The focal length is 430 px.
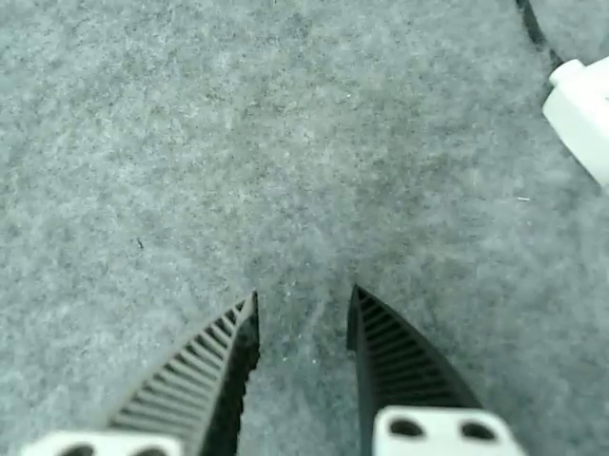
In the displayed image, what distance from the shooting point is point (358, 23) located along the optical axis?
0.598 feet

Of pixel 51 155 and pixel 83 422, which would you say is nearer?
pixel 83 422

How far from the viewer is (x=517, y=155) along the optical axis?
160 mm

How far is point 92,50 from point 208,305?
128 mm

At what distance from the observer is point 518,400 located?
5.40 inches

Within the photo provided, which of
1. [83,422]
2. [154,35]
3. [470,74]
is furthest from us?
[154,35]

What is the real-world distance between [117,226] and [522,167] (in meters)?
0.154

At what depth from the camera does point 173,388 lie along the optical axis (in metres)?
0.086

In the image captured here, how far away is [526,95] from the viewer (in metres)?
0.166

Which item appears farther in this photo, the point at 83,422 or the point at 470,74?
the point at 470,74

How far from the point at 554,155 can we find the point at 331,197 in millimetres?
83

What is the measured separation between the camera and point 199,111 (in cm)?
17.8

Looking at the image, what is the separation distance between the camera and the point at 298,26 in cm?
18.5

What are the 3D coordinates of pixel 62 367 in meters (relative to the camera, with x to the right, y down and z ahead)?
(-0.086, 0.050, 0.153)

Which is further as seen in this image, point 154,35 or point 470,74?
point 154,35

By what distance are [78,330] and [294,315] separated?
0.259ft

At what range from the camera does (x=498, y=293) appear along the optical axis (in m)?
0.147

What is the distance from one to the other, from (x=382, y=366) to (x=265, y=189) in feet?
0.302

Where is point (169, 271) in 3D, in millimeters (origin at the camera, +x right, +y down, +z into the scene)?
(-49, 16, 160)

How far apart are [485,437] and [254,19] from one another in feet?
0.591

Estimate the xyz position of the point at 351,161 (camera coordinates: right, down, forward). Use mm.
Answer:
(19, -26, 165)

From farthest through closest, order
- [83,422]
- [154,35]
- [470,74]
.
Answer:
1. [154,35]
2. [470,74]
3. [83,422]

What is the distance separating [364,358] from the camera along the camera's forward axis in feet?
0.311
